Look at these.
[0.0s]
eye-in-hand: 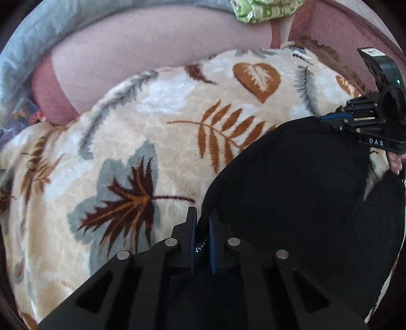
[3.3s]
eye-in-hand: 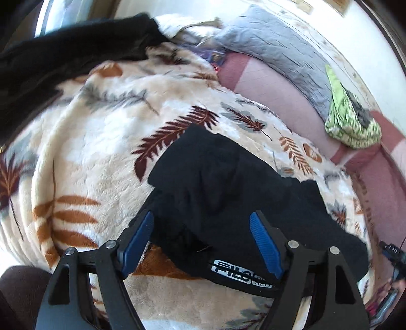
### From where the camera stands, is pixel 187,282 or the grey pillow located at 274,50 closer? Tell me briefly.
The nearer one is pixel 187,282.

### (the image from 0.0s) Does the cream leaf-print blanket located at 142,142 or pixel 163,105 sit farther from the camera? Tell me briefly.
Pixel 163,105 is the farther one.

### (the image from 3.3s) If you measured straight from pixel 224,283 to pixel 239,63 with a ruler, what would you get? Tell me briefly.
Approximately 673 mm.

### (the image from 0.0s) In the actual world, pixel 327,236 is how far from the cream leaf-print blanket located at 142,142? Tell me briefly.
Roughly 236 mm in a straight line.

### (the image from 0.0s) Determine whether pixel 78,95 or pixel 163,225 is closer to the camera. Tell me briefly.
Pixel 163,225 is nearer the lens.

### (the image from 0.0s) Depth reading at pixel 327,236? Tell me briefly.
Close to 111 mm.

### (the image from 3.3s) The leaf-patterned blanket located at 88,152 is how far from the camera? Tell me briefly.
Roughly 130 mm from the viewpoint.

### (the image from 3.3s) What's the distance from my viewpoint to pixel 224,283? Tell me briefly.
Pixel 224,283 sits about 106 mm away.

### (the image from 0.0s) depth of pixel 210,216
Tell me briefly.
That's 111 mm.

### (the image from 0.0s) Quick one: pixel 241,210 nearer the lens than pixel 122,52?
Yes.

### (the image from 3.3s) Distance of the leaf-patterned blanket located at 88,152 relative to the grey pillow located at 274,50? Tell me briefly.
Just about 667 mm.

